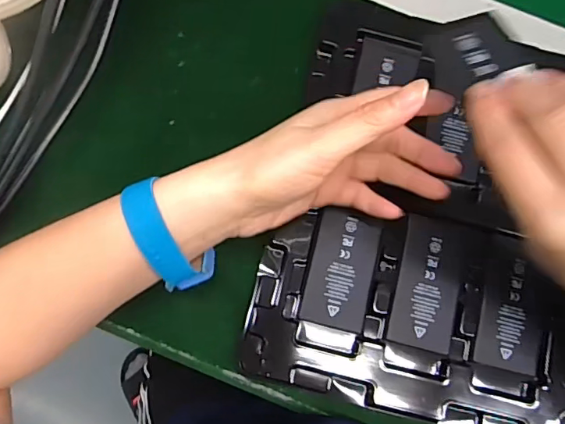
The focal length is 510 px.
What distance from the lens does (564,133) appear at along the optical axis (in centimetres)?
21.3

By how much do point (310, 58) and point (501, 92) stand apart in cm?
16.9

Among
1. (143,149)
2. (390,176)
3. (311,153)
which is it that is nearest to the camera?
(311,153)

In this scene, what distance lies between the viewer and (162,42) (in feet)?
1.215

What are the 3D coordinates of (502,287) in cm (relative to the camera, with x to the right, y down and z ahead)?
(14.8, 5.1, 34.6)

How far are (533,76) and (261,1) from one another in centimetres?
22.0

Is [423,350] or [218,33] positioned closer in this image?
[423,350]

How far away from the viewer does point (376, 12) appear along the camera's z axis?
0.383 meters

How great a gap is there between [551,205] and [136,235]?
19.6 cm

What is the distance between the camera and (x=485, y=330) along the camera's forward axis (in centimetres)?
33.8

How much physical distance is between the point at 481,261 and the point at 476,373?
0.074 meters

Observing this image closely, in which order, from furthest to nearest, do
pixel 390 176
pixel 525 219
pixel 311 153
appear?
pixel 390 176
pixel 311 153
pixel 525 219

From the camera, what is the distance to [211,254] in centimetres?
31.2

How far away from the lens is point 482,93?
25.0 cm

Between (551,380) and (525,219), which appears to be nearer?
(525,219)

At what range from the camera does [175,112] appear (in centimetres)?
36.4

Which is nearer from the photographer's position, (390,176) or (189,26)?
(390,176)

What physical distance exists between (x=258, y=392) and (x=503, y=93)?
0.227 meters

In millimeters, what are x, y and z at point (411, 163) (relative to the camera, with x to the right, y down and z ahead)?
(78, -29, 311)

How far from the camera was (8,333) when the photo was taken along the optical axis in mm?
273

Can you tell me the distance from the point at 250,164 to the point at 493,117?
11.5 cm

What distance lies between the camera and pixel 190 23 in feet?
1.246

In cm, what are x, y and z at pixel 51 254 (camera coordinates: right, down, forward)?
(-12.7, 2.3, 27.3)
